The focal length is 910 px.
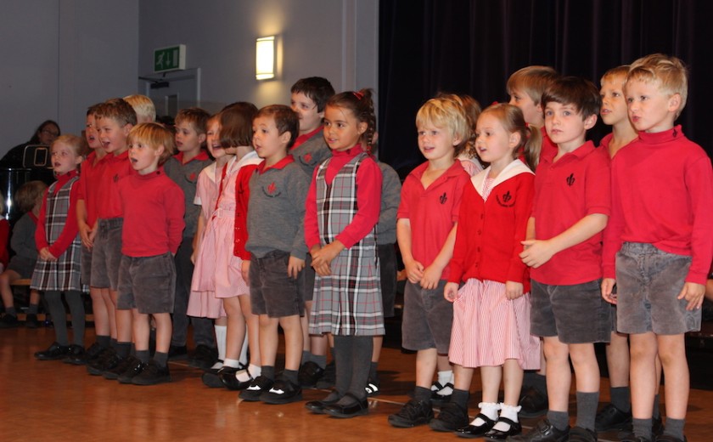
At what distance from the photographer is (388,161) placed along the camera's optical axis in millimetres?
7004

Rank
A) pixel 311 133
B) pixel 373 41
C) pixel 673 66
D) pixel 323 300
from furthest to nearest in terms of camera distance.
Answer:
pixel 373 41, pixel 311 133, pixel 323 300, pixel 673 66

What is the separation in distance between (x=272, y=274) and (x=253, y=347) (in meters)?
0.46

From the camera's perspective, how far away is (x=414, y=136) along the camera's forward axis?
6.89 meters

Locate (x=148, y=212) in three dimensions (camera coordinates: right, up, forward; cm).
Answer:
(-99, 4, 432)

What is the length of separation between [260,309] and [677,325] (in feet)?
5.80

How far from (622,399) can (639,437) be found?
0.48 metres

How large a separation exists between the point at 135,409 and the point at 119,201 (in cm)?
124

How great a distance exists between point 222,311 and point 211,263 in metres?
0.32

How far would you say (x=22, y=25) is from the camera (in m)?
9.59

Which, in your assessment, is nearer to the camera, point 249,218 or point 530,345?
point 530,345

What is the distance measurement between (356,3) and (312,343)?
3752 mm

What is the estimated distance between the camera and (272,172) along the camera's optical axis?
12.8ft

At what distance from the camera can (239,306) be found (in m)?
4.22

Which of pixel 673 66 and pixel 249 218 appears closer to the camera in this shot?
pixel 673 66

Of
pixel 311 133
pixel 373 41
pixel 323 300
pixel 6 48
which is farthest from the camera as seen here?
pixel 6 48

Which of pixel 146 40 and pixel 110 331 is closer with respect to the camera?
pixel 110 331

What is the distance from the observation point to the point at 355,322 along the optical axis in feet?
11.6

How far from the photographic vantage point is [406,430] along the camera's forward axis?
331cm

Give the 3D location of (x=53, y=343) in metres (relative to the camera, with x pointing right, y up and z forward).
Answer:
(-1.75, -0.71, 5.23)

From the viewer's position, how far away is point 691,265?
9.12ft

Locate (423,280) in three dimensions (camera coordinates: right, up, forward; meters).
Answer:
(0.25, -0.22, 3.36)

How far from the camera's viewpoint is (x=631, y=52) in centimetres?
539
